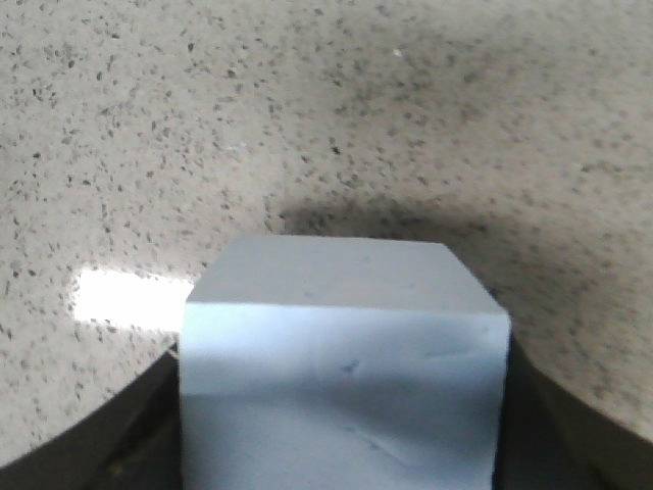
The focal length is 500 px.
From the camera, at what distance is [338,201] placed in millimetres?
176

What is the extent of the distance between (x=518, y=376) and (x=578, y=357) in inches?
4.23

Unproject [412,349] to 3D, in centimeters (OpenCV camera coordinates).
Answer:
(1.6, 2.1, 9.0)

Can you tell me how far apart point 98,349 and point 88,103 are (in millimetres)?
86

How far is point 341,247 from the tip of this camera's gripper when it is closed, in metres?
0.029

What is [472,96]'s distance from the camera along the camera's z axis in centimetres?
17.7

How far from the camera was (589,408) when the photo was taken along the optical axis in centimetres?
8.0

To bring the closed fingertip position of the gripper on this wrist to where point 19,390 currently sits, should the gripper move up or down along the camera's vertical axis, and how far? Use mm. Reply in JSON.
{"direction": "down", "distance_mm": 24}

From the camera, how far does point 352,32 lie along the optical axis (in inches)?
6.92

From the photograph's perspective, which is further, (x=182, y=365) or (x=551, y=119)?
(x=551, y=119)

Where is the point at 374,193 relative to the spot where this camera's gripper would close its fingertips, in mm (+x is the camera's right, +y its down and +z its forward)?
(15, -46, 60)

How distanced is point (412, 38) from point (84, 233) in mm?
134

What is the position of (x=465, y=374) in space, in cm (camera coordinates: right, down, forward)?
(2.6, 2.5, 9.1)

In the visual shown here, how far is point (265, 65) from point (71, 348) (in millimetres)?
121

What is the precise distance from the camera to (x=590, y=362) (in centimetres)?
18.0

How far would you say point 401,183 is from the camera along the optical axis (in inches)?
6.96

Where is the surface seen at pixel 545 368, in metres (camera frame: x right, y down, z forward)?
(0.079, 0.048, 0.180)

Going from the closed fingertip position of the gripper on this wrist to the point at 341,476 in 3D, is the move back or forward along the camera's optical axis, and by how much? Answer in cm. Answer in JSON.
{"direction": "back", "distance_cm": 2.4}

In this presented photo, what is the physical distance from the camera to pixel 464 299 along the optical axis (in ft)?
0.318

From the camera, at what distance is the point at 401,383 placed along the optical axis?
90 mm

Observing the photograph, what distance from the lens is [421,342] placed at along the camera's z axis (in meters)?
0.089

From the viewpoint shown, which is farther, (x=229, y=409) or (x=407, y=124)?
(x=407, y=124)

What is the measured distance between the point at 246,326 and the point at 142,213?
4.08 inches

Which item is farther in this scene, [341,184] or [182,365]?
[341,184]

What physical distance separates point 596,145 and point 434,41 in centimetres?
6.8
